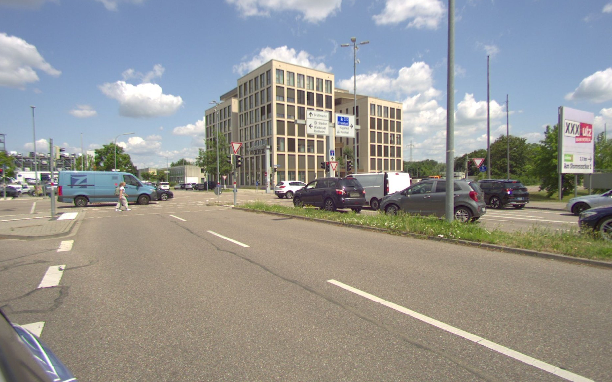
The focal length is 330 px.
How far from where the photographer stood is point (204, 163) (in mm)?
63088

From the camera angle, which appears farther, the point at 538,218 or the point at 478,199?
the point at 538,218

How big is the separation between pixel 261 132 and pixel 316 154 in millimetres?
13381

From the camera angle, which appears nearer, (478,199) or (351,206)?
(478,199)

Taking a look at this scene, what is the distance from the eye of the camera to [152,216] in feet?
53.2

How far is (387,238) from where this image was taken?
26.7ft

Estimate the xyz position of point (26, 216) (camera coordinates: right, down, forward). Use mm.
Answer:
(-14828, 1325, 17375)

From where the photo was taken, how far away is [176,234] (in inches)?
383

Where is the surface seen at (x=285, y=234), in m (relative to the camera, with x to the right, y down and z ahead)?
(-0.59, 1.19, 9.31)

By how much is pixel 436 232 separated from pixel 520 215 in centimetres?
1092

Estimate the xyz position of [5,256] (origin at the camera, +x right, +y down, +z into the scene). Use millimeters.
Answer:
(-6494, 1382, 7084)

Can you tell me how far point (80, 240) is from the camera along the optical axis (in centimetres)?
883

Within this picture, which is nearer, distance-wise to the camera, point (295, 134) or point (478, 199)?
point (478, 199)

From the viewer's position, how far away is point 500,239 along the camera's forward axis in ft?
22.3

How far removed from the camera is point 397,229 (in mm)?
8509

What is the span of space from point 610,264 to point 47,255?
10.3 metres

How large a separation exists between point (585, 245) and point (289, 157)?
66.8 m

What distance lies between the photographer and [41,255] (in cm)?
703

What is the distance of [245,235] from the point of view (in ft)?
30.3

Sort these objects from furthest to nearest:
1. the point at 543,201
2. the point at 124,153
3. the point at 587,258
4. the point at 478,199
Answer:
the point at 124,153 > the point at 543,201 > the point at 478,199 > the point at 587,258

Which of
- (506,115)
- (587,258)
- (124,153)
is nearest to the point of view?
(587,258)

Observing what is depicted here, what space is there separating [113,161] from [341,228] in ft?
182

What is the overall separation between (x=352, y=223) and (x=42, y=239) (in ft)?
28.1
